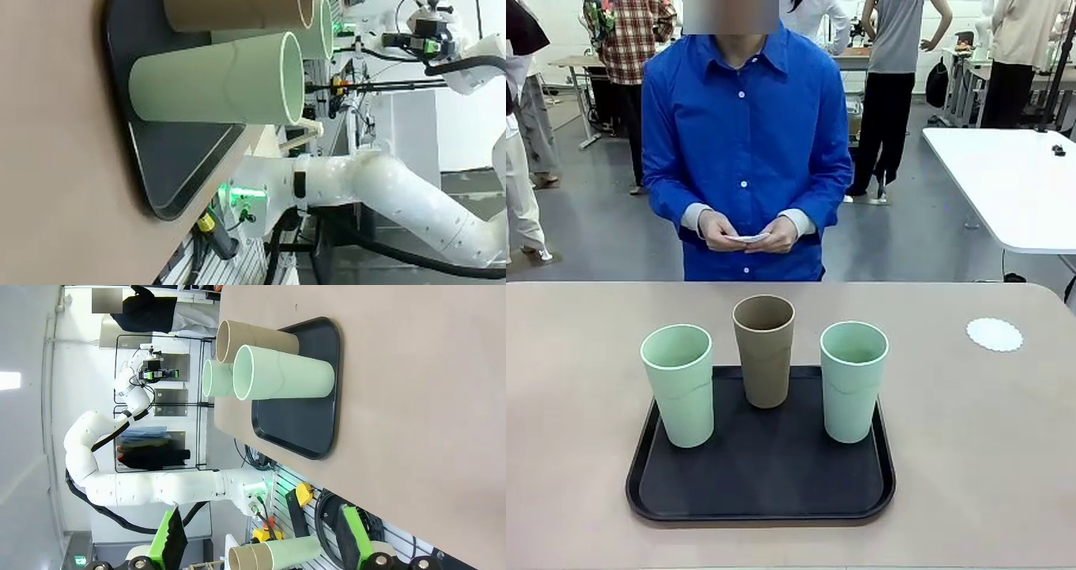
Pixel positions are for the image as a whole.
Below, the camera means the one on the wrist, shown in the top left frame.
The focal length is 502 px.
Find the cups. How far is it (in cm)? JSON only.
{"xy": [216, 79], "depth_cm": 42.8}
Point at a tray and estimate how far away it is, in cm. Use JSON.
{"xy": [150, 169], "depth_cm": 52.0}
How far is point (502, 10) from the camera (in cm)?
318.0
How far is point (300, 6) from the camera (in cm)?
51.3
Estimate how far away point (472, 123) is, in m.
3.560
